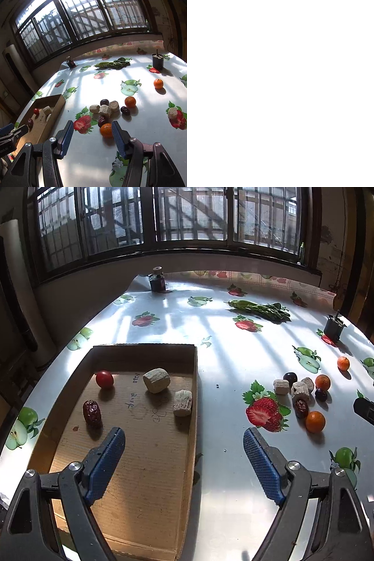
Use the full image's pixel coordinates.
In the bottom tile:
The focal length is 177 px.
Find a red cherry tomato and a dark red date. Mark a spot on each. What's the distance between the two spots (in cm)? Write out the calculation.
Red cherry tomato: pixel (105, 378), depth ≈ 26.2 cm
Dark red date: pixel (92, 414), depth ≈ 21.7 cm
Difference in the image plane ≈ 4.9 cm
Depth difference = 26.2 − 21.7 = 4.5 cm
Straight-line distance = √(difference in the image plane² + depth difference²) = √(4.9² + 4.5²) = 6.7 cm
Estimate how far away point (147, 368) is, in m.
0.306
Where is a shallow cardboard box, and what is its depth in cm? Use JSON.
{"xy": [139, 474], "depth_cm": 18.3}
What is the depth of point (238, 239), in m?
0.995
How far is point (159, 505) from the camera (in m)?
0.158
